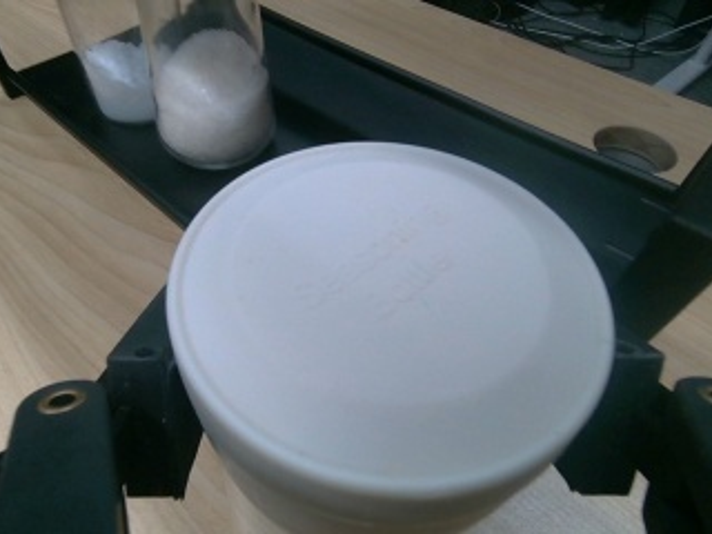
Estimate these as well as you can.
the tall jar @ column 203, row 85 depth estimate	8.8in
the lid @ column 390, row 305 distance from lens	2.7in
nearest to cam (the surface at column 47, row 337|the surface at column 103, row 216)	the surface at column 47, row 337
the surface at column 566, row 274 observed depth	3.0in
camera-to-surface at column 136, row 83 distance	10.3in
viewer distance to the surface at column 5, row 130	11.5in
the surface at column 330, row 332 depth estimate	2.6in
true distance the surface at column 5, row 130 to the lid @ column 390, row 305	13.2in
